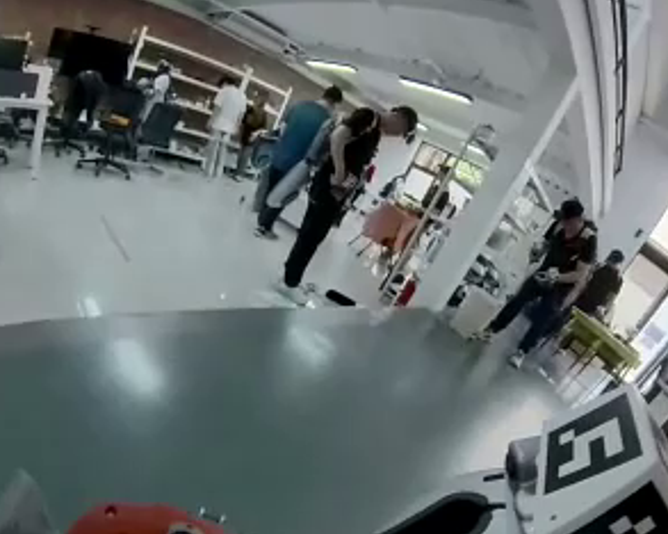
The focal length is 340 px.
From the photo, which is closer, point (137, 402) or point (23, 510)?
point (23, 510)

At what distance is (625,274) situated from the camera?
5.926 metres

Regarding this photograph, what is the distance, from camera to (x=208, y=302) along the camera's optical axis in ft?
7.169

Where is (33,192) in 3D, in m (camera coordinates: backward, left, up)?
(-2.687, 2.695, 0.863)

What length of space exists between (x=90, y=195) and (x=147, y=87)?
99.50 inches

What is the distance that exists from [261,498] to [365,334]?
1.339 m

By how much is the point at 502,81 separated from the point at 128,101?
16.779 ft

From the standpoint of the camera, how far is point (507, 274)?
4186 millimetres

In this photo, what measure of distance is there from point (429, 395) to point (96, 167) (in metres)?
4.572

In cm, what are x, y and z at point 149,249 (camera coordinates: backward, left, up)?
(-254.3, 140.6, 18.8)

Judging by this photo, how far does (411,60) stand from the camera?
15.861 ft

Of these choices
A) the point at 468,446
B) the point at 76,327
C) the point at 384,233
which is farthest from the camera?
the point at 384,233

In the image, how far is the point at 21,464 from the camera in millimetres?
529

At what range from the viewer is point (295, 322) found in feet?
5.719

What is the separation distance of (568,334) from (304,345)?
14.542 feet

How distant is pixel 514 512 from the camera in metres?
0.151

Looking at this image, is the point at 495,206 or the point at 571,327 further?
the point at 571,327

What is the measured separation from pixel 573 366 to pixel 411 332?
11.138 feet

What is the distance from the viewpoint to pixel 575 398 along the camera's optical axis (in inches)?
119.39

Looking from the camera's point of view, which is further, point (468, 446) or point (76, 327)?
point (468, 446)

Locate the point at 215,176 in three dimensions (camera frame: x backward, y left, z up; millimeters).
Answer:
(-6250, 2091, 1678)

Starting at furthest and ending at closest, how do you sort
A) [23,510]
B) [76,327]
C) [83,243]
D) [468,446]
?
[83,243] > [468,446] > [76,327] > [23,510]

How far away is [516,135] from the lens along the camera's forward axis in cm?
283.2
